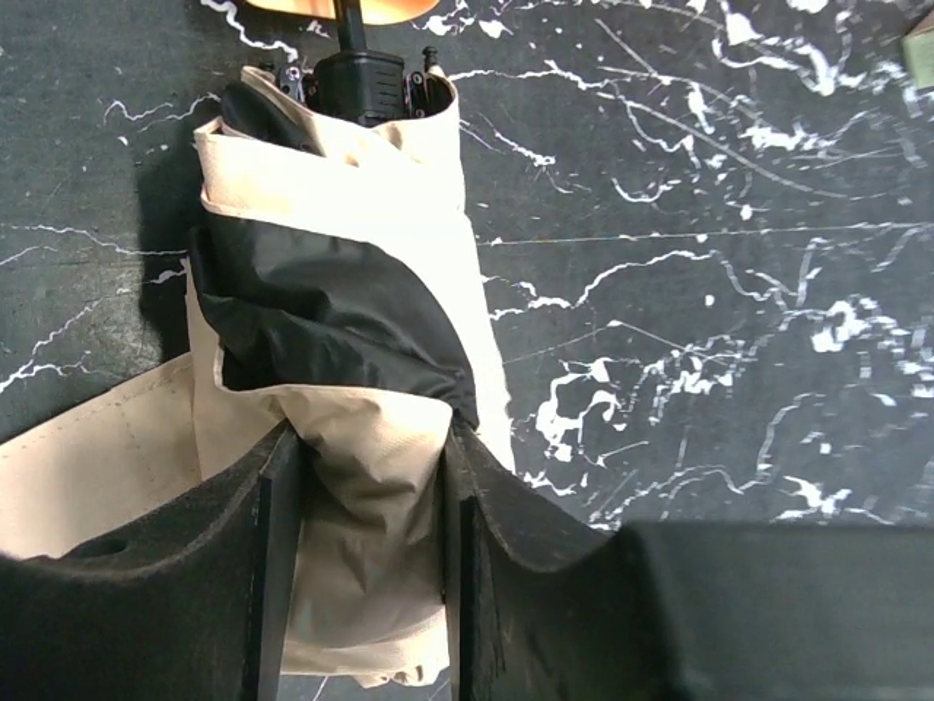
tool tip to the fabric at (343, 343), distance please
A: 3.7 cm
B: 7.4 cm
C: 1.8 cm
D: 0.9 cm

A

